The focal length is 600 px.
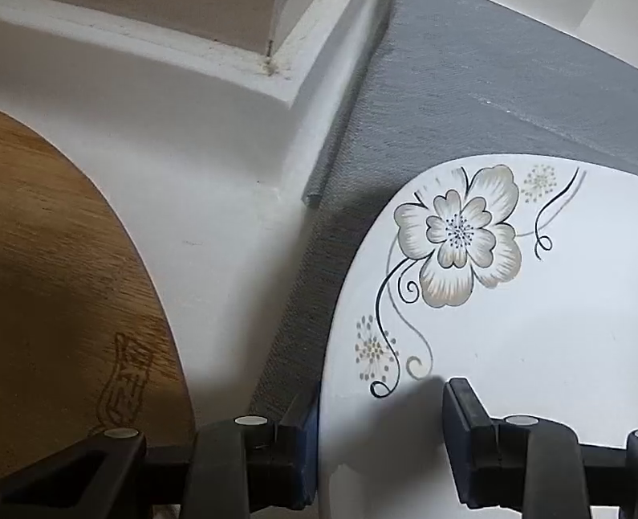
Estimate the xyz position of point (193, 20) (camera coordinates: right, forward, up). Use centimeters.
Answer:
(-5.0, 21.3, 9.1)

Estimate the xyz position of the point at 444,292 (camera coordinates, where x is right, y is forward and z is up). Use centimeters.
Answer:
(3.8, 17.8, -1.0)

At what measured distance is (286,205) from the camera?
0.822 feet

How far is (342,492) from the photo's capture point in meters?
0.131

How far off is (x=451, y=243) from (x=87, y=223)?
5.25 inches

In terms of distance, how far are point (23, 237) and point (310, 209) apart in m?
0.118

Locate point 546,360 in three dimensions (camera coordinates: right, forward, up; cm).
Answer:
(7.3, 18.3, -3.3)

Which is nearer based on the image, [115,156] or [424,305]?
[424,305]

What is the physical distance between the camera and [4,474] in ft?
0.518

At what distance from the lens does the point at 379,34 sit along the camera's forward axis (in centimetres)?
30.8

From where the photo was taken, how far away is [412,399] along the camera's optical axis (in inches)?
6.20

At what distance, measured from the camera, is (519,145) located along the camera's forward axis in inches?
11.27

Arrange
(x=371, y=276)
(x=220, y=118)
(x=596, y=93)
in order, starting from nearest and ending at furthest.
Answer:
(x=371, y=276) → (x=220, y=118) → (x=596, y=93)

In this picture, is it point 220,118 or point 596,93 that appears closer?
point 220,118

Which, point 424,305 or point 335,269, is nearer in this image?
point 424,305

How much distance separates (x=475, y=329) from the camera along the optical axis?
18.0cm

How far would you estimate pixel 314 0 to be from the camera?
9.80 inches

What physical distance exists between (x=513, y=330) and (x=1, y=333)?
0.564 feet

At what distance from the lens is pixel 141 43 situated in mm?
219

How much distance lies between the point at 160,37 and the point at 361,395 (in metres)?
0.159

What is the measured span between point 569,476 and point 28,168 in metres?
0.224

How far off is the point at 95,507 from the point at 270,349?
0.142 metres

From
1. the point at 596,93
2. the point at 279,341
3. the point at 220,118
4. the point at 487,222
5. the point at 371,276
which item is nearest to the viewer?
the point at 371,276
